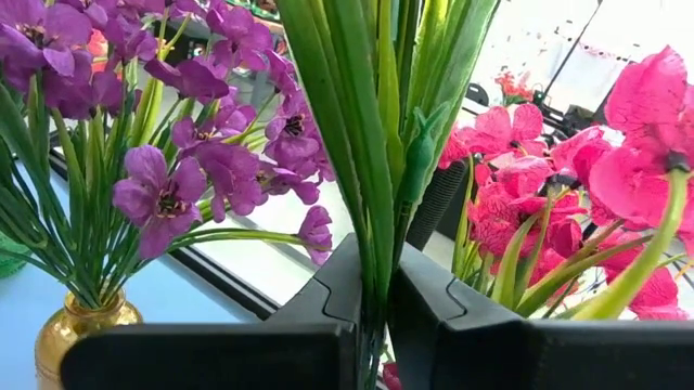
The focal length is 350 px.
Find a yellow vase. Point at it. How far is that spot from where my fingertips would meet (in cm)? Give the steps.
Where the fingertips would meet: at (379, 252), depth ≈ 10.9 cm
Yellow vase: at (76, 321), depth ≈ 22.9 cm
Ahead = object depth - fingertip depth = 22.9 - 10.9 = 12.0 cm
Right of the fingertips ≈ -18.7 cm
Down from the fingertips ≈ 6.6 cm
Distance = √(ahead² + right² + down²) = √(12.0² + (-18.7)² + 6.6²) = 23.2 cm
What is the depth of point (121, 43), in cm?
18.6
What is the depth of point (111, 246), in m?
0.211
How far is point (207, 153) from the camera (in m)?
0.150
